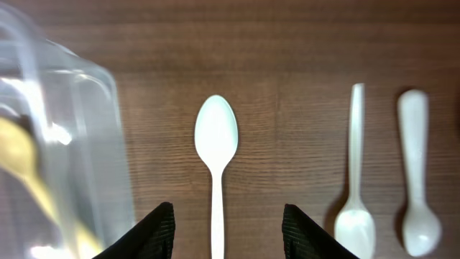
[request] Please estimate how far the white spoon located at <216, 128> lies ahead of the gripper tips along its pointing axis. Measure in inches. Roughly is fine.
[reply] 4 inches
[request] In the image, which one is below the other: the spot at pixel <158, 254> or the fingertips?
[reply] the spot at pixel <158, 254>
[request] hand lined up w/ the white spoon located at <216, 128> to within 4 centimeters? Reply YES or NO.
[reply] YES
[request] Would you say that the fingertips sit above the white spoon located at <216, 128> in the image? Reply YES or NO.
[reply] NO
